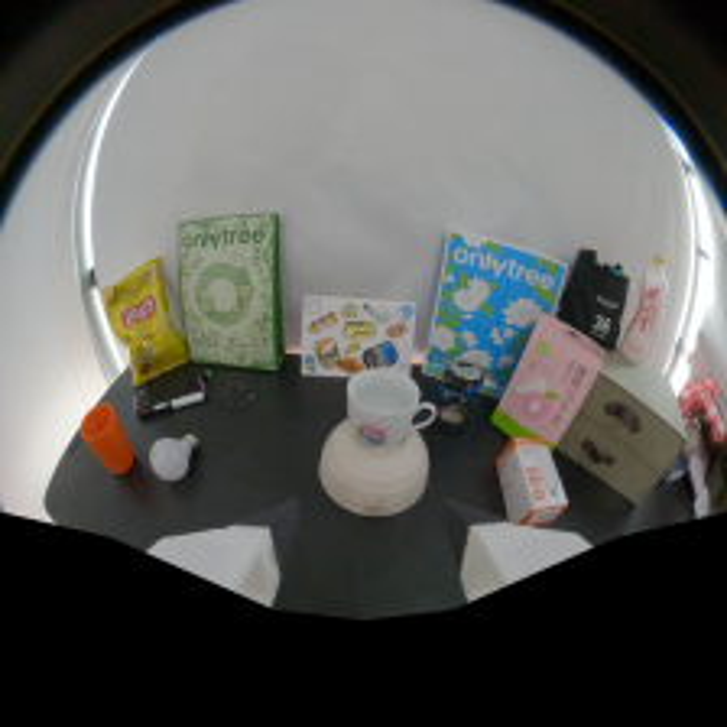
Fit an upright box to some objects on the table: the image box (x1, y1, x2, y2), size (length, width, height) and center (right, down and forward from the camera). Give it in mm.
- white light bulb: [149, 435, 198, 480]; [80, 44, 55]; [-248, 124, 306] mm

